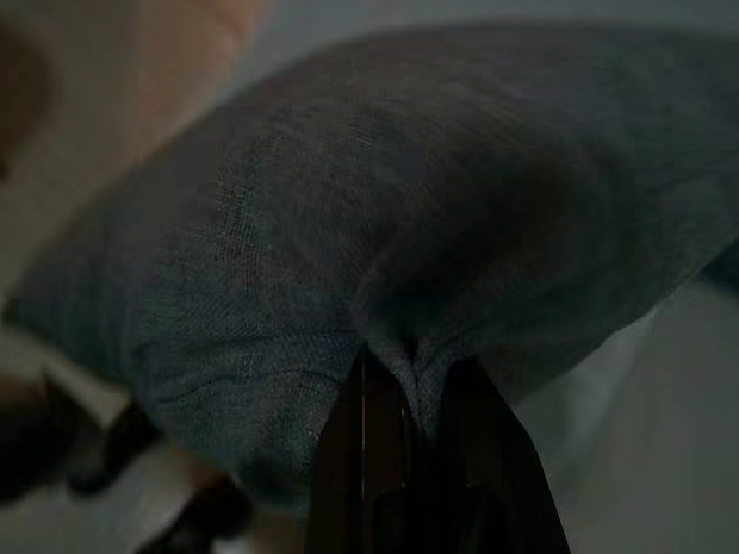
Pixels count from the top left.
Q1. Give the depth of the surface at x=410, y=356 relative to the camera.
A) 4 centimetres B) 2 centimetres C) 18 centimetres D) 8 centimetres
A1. D

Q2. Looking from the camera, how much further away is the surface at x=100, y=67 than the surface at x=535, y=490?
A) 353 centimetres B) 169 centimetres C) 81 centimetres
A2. C

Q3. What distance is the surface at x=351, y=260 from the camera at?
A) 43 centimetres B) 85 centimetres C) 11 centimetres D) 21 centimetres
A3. C

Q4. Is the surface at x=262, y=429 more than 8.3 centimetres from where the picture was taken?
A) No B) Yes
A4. B

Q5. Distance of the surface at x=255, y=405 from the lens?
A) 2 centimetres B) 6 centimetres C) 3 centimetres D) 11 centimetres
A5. D

